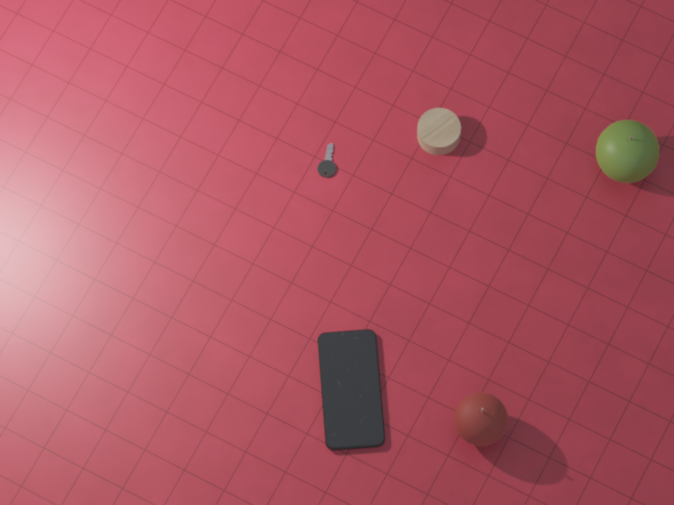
1. How far is it from the cylinder near (439,131) over to the phone near (351,389)?
0.35 metres
2. Report the depth value at the cylinder near (439,131).
3.17 metres
3. the depth at the phone near (351,389)?
3.07 metres
4. How far back from the lens is the key near (327,164)?
3.18 metres
5. Distance of the spot at (357,448) from the lens?
3.05 metres
6. quick q: the spot at (283,470) under 2 metres from the cam? Yes or no?
no
